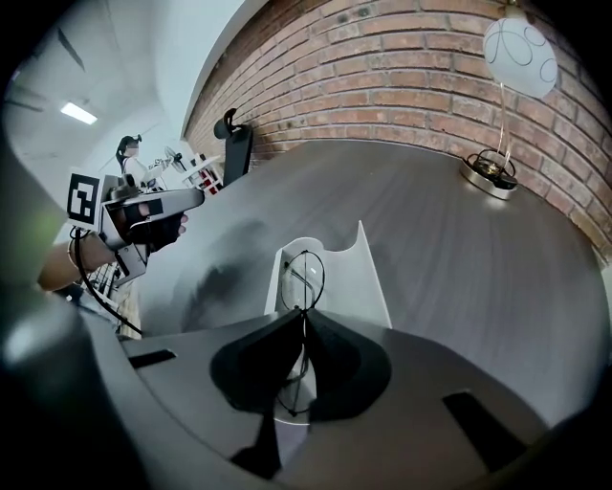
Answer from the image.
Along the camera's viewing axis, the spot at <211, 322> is 14.4 centimetres out.
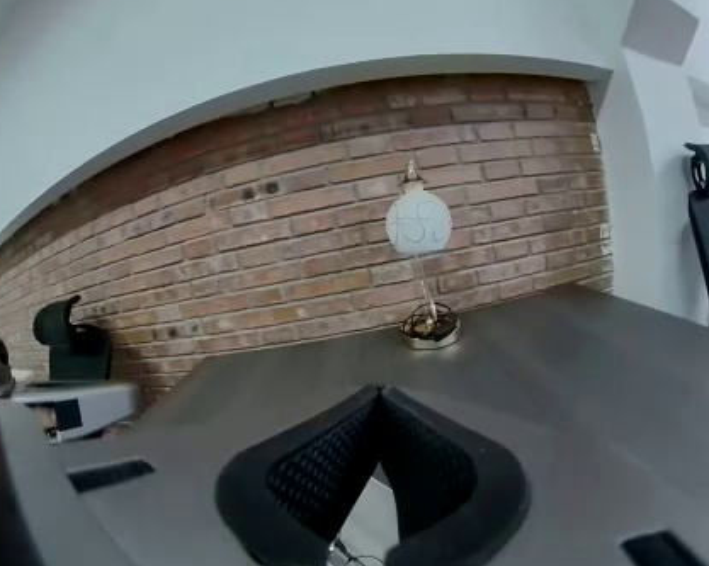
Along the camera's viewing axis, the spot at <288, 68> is 46.8 centimetres out.
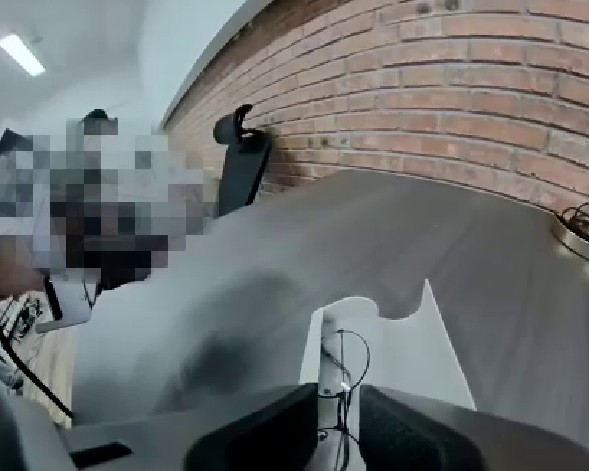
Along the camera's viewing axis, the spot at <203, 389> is 15.0 centimetres out.
